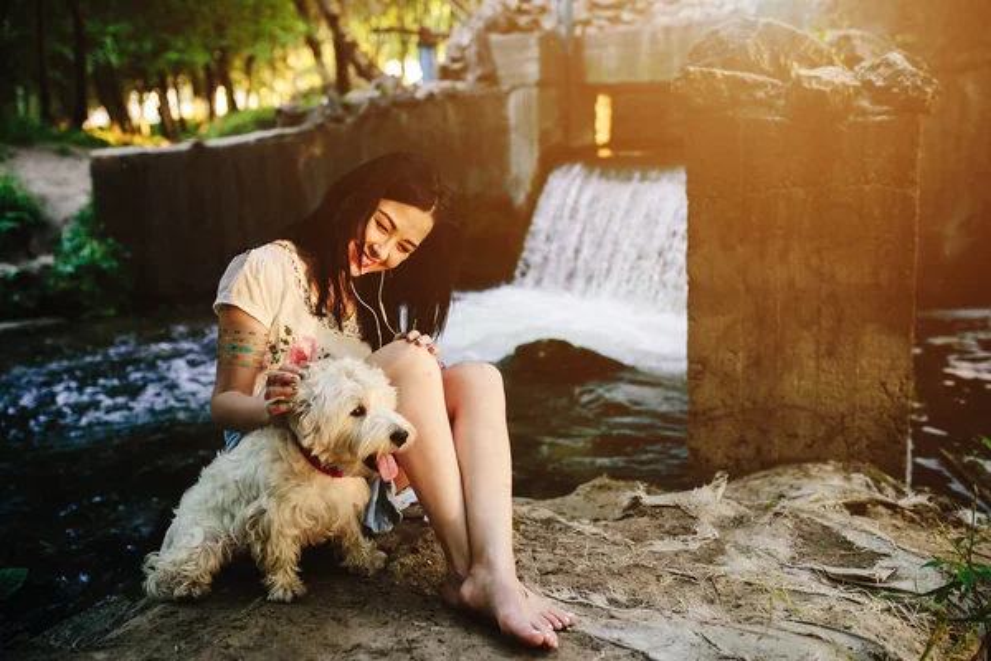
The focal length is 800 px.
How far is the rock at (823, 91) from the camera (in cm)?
376.0
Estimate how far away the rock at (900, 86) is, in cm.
369.5
